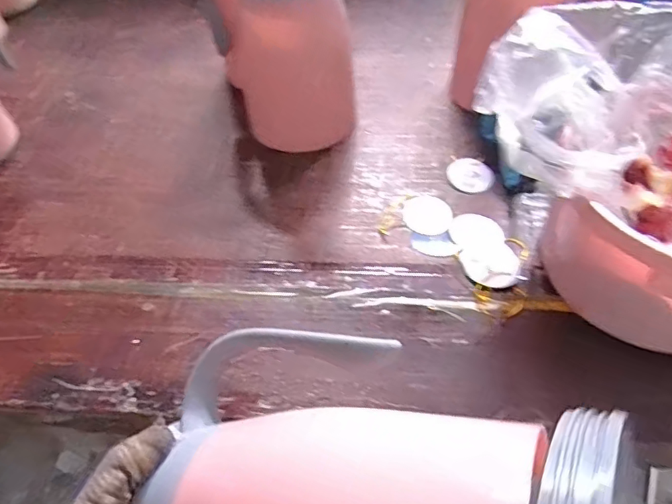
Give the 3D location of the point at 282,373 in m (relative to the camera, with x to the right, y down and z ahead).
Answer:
(-0.047, 0.107, 0.448)

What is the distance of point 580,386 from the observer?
425 millimetres

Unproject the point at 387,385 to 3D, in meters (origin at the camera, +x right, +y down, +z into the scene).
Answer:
(0.045, 0.115, 0.438)

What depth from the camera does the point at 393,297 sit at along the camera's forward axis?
1.618 ft

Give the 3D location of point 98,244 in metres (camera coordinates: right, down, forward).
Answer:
(-0.263, -0.008, 0.563)

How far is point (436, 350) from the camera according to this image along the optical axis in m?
0.456

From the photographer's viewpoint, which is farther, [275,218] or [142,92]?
[142,92]

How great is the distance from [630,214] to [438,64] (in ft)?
1.450

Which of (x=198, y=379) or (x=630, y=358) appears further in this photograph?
(x=630, y=358)

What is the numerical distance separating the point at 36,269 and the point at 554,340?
528 mm

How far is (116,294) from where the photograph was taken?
515mm

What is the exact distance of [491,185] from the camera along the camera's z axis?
1.911 ft

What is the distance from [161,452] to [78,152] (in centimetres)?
50.7

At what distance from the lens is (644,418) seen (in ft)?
1.319

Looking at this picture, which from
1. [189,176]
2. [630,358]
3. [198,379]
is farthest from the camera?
[189,176]

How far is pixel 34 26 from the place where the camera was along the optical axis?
2.907ft

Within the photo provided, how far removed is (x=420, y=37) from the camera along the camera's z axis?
818 millimetres

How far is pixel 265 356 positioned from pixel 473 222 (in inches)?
10.30

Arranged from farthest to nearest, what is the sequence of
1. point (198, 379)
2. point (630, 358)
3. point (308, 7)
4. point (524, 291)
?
point (308, 7) → point (524, 291) → point (630, 358) → point (198, 379)

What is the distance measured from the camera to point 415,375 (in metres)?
0.443

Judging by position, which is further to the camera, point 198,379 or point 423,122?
point 423,122

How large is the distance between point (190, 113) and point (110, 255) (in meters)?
0.245

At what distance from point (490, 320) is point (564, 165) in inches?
6.41
